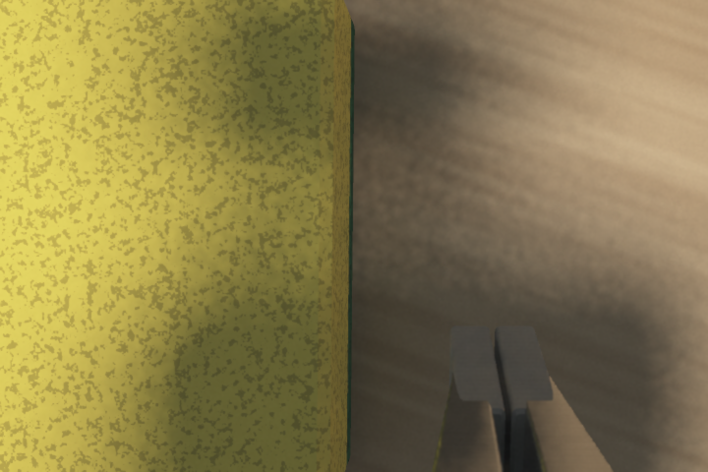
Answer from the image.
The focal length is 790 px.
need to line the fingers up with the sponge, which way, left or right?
left
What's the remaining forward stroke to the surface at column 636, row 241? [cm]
5
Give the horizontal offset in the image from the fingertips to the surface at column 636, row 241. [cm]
right 3
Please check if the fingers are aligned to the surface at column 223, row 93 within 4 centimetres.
no
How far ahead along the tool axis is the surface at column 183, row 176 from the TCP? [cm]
2
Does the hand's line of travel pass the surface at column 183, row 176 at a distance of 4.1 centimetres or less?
no
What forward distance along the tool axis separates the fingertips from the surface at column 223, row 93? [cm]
2
